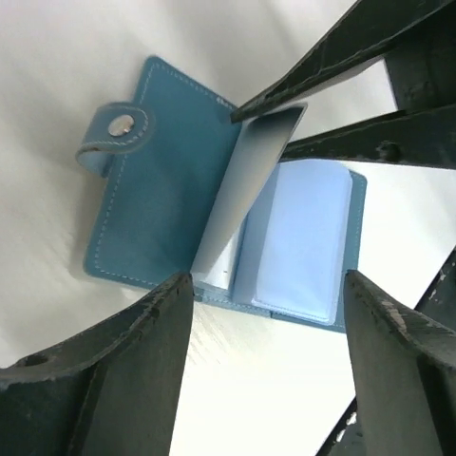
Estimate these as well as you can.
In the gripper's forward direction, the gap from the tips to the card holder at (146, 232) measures 3.2 centimetres.
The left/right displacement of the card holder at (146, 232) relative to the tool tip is 5.2 centimetres left.
